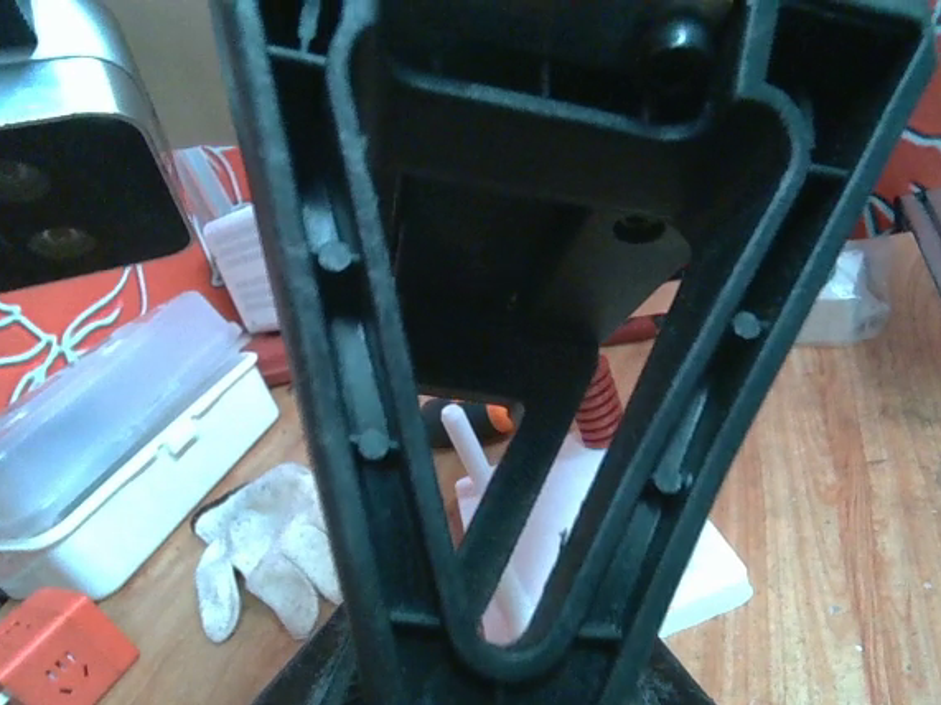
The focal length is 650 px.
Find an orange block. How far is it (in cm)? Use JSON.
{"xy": [42, 658], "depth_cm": 36.1}
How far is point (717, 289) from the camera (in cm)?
5.8
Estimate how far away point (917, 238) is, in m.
0.493
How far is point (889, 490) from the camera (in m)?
0.303
